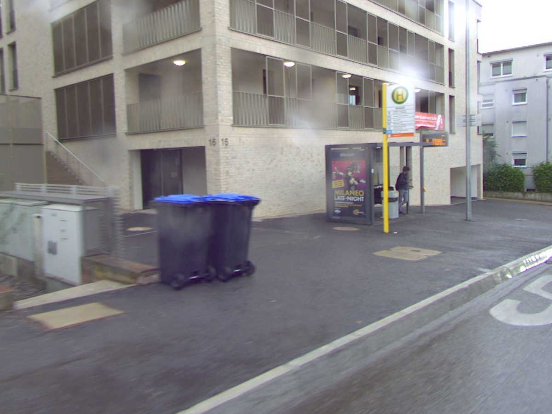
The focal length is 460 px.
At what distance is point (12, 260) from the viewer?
26.1 ft

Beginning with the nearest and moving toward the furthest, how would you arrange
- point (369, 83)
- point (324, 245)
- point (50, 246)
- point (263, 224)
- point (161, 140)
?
point (50, 246) < point (324, 245) < point (263, 224) < point (161, 140) < point (369, 83)

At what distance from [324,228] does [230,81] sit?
5236mm

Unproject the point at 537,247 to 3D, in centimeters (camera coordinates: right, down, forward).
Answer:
(553, 81, 1057)

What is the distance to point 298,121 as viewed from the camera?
662 inches

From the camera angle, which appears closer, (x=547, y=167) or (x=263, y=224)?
(x=263, y=224)

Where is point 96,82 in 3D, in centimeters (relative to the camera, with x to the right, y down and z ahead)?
(-726, -484, 1752)

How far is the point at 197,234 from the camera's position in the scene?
543 cm

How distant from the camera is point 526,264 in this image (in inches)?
347

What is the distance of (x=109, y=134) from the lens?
1696 cm

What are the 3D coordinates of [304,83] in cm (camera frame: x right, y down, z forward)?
(103, -443, 1696)

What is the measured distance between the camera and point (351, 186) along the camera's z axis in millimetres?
14559

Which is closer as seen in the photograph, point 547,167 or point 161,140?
point 161,140

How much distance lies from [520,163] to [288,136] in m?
34.4

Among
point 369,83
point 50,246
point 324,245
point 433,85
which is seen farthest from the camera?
point 433,85

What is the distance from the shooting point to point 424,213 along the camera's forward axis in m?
18.0

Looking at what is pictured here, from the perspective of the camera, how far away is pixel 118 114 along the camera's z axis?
54.4 feet

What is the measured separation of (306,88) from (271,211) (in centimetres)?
481

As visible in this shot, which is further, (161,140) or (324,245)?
(161,140)

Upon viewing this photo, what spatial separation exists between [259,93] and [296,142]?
2.51 m

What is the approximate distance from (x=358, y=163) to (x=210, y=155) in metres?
4.54

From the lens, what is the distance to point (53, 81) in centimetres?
1950

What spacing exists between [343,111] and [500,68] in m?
32.7
